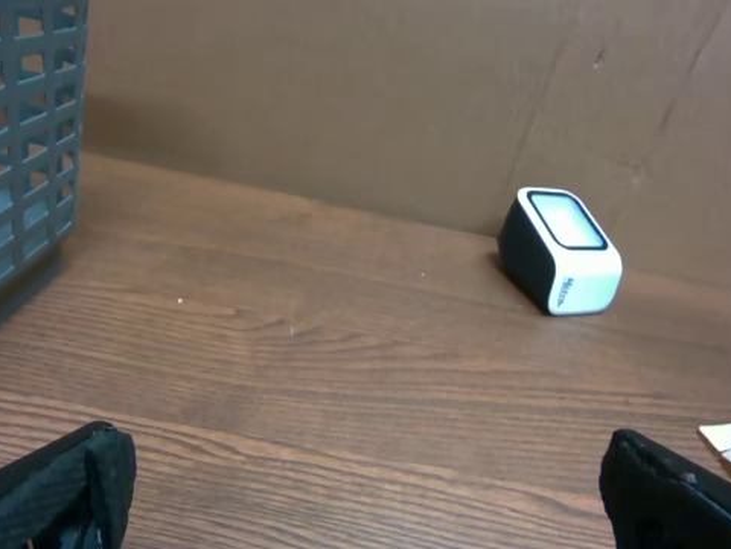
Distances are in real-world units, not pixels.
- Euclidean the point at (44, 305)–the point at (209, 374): 5.4 inches
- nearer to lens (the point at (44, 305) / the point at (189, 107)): the point at (44, 305)
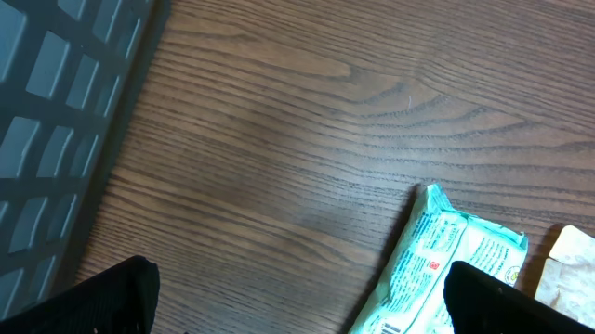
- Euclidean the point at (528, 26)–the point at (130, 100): 11.5 inches
